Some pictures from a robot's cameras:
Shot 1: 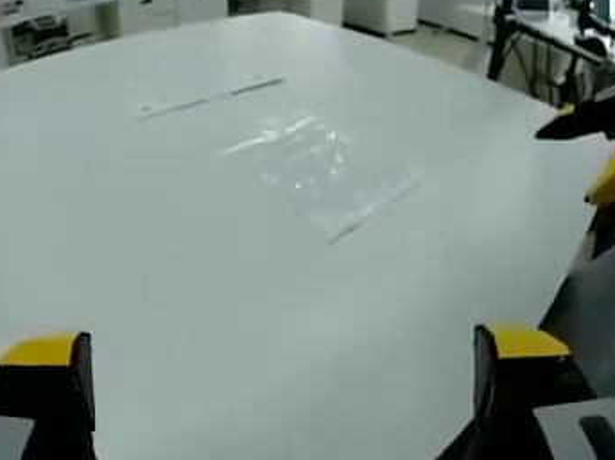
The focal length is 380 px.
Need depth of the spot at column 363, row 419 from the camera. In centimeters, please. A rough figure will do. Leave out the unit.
24
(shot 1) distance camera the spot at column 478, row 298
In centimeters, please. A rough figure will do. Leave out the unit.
32
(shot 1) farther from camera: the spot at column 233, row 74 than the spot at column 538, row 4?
Nope.
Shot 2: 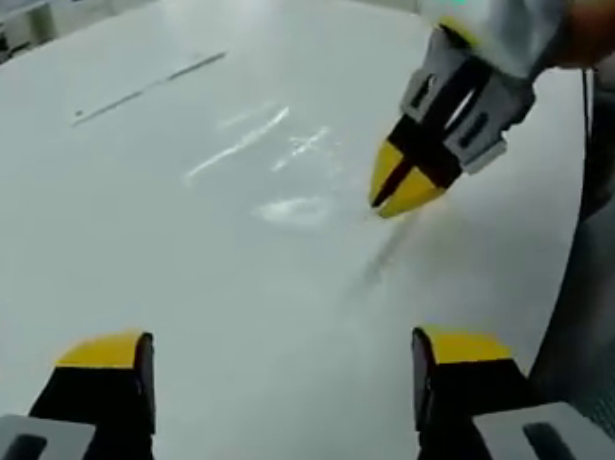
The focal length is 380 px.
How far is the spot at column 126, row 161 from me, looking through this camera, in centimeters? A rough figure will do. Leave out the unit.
39
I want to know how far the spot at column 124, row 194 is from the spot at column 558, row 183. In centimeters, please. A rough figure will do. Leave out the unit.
46
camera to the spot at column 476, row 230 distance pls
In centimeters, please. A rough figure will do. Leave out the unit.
31
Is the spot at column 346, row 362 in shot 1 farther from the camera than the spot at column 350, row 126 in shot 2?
Nope.
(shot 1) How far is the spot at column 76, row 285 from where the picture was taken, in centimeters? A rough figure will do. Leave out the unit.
30
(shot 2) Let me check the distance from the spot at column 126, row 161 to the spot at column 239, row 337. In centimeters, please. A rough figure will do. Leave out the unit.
25
